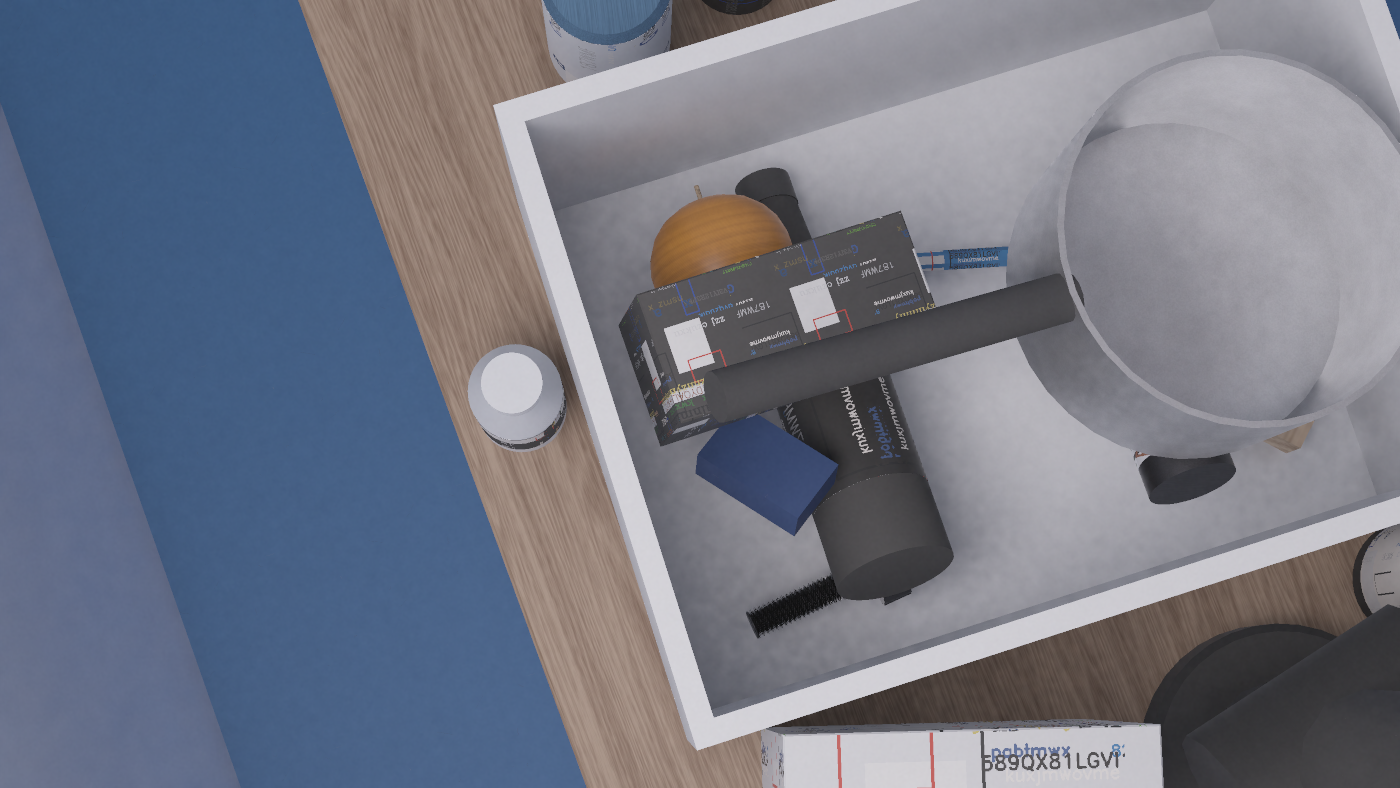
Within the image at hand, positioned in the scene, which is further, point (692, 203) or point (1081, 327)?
point (692, 203)

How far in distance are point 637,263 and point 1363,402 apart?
0.39 m

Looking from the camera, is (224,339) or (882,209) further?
(224,339)

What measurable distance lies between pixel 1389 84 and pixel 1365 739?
296 mm

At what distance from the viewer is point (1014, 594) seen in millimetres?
1290

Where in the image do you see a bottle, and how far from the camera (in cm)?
[517, 397], 119.2 cm

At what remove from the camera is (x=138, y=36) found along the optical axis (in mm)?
2201

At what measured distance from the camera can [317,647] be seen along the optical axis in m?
2.14

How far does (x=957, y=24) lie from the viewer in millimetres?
1175

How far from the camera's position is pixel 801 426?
47.90 inches

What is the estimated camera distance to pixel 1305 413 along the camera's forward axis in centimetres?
110.1

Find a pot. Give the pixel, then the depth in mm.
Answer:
(1174, 267), 1151 mm

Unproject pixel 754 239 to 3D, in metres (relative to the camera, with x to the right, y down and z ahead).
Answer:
(0.027, -0.076, 1.199)

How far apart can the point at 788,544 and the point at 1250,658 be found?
245 millimetres

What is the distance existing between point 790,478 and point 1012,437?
176mm

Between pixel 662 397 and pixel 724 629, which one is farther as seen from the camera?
pixel 724 629

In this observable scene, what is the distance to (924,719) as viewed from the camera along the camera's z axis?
4.211 feet

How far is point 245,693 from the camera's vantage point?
2.13 meters

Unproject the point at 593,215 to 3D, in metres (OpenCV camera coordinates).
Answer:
(-0.057, -0.096, 1.308)
